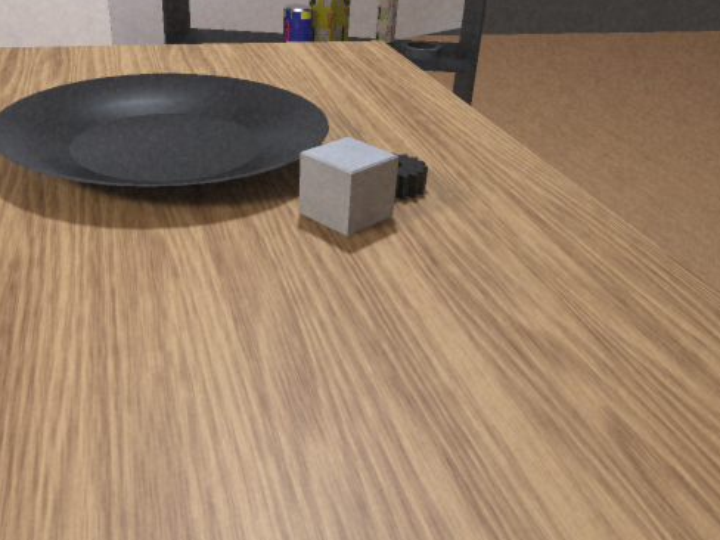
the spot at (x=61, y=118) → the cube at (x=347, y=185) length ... 11.0 inches
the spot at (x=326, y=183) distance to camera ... 18.1 inches
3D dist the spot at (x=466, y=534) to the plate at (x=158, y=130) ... 17.2 inches
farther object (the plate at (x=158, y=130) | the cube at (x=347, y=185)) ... the plate
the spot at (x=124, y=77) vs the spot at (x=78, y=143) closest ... the spot at (x=78, y=143)
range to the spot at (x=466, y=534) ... 10.6 inches
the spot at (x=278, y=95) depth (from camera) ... 25.1 inches
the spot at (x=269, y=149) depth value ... 22.2 inches
